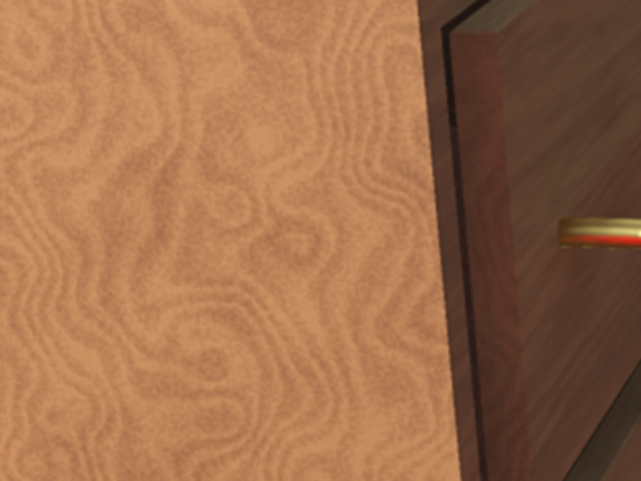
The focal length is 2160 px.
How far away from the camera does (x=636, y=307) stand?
649mm

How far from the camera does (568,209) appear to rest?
1.897ft

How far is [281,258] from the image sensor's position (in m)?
0.536

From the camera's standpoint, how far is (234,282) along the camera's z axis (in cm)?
54.4
